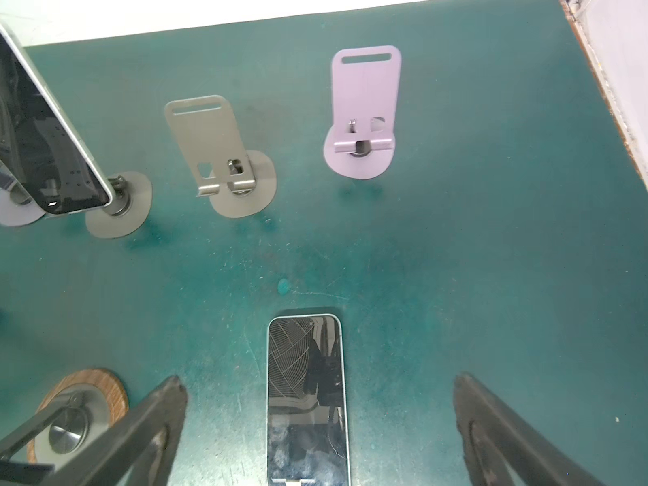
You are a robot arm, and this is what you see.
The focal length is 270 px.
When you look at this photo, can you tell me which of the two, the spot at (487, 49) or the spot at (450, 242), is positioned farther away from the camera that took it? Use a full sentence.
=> Of the spot at (487, 49) and the spot at (450, 242), the one farther from the camera is the spot at (487, 49).
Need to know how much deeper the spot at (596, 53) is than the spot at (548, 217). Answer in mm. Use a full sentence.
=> Behind the spot at (548, 217), at a greater camera distance, sits the spot at (596, 53), by 112 mm.
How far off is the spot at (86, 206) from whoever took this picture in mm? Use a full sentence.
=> The range from the camera to the spot at (86, 206) is 265 mm.
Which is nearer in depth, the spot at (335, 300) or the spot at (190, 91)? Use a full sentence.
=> Between the spot at (190, 91) and the spot at (335, 300), the nearer to the camera turns out to be the spot at (335, 300).
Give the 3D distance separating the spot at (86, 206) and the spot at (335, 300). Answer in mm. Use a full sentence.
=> The segment joining the spot at (86, 206) and the spot at (335, 300) has a length of 262 mm.
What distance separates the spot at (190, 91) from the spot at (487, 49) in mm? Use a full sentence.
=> Measured in 3D, the distance from the spot at (190, 91) to the spot at (487, 49) is 404 mm.
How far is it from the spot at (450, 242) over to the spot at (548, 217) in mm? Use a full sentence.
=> distance from the spot at (450, 242) to the spot at (548, 217) is roughly 105 mm
